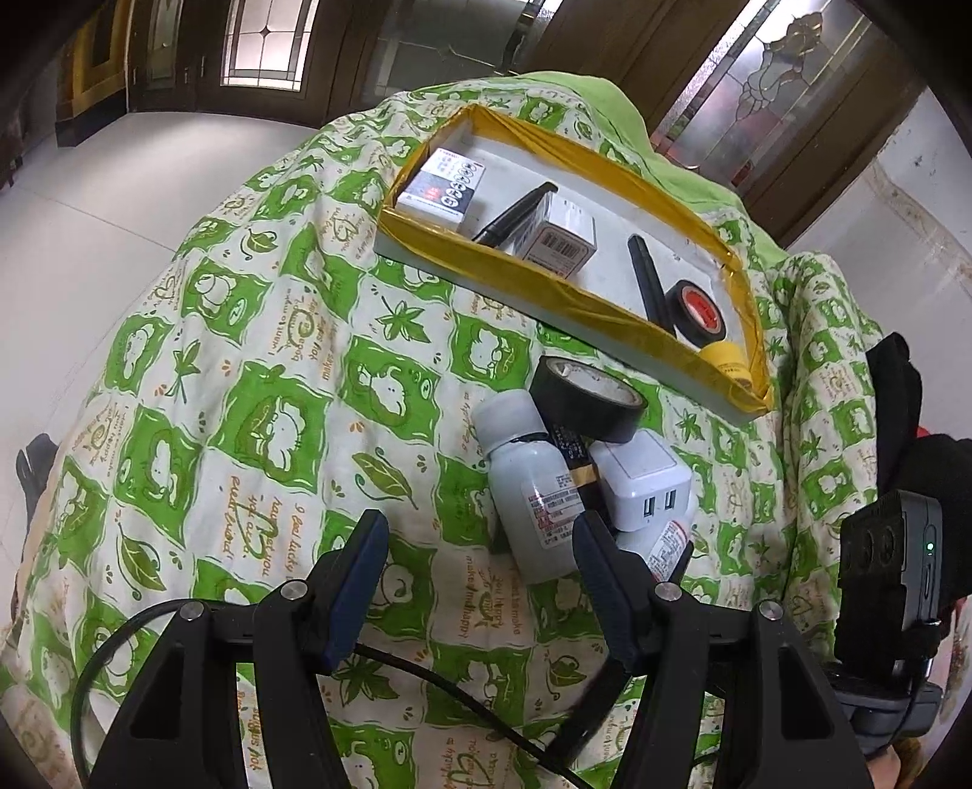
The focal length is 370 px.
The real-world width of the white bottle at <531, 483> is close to 3 centimeters.
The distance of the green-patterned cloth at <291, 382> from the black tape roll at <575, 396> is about 12 centimeters.
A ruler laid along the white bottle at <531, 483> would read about 8 centimeters.
